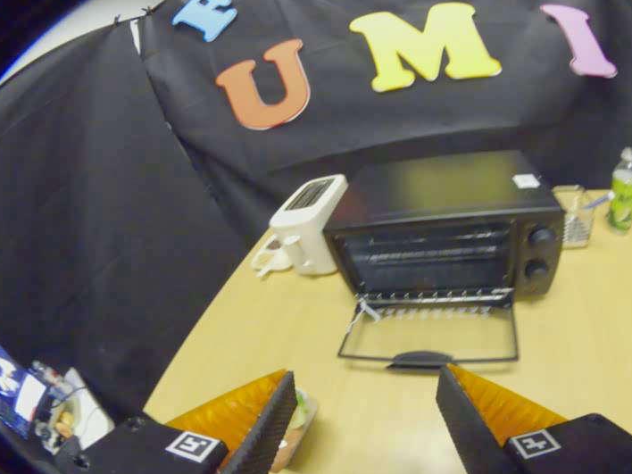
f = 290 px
Q: Is the black toaster oven at (444, 225) further back in the scene than the white pop-up toaster at (303, 226)?
1: Yes
2: No
A: 2
Q: From where the camera stands, is the spot at (144, 214) or the spot at (589, 246) closer?
1: the spot at (589, 246)
2: the spot at (144, 214)
A: 1
Q: Please tell me the depth of the spot at (136, 352) as seen from the camera.
1: 63.0 inches
2: 115.0 inches
3: 34.5 inches
A: 3
Q: Is the spot at (275, 61) or the spot at (203, 145) the nearer one?
1: the spot at (203, 145)
2: the spot at (275, 61)
A: 2
